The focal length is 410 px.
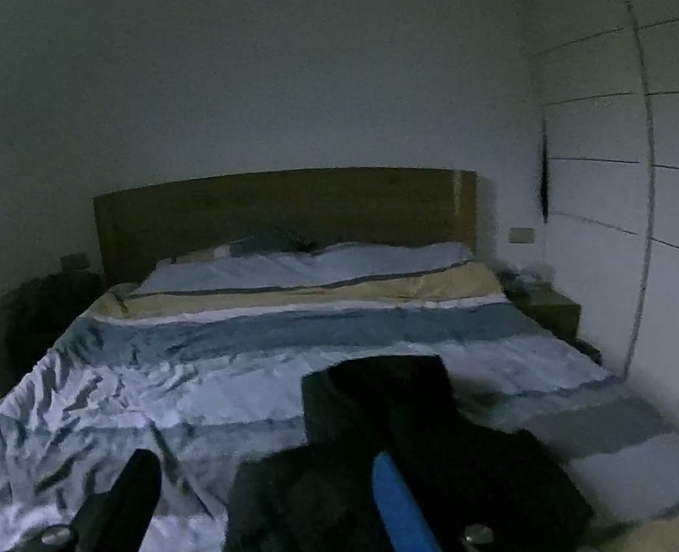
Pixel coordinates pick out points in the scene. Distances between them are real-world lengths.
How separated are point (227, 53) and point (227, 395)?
5.428ft

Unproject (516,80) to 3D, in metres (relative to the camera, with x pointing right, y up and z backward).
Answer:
(1.018, 1.119, -1.954)

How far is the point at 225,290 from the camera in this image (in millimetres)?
1600

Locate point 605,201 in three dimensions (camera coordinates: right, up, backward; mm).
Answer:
(1276, 408, -1620)

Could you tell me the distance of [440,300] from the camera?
1.571 meters

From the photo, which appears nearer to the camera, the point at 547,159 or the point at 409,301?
the point at 409,301

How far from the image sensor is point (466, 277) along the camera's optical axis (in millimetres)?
1645

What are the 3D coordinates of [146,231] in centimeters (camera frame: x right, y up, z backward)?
(-92.2, 24.2, -182.1)

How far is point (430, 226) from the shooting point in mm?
1980

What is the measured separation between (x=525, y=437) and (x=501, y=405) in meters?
0.232

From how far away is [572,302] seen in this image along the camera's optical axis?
1.871 m

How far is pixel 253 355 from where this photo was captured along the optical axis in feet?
3.591

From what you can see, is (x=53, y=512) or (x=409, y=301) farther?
(x=409, y=301)

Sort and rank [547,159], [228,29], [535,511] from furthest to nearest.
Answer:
1. [547,159]
2. [228,29]
3. [535,511]

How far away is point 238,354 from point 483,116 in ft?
5.753

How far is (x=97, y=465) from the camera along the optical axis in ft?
1.981

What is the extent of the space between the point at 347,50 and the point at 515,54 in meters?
0.969

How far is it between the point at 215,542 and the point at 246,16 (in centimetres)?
213.0

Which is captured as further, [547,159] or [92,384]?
[547,159]

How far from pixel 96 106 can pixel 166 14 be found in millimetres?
602

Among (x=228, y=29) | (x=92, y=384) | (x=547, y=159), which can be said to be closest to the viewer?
(x=92, y=384)

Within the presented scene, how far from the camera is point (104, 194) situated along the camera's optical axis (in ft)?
5.771

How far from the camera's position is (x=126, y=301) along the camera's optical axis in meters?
1.518
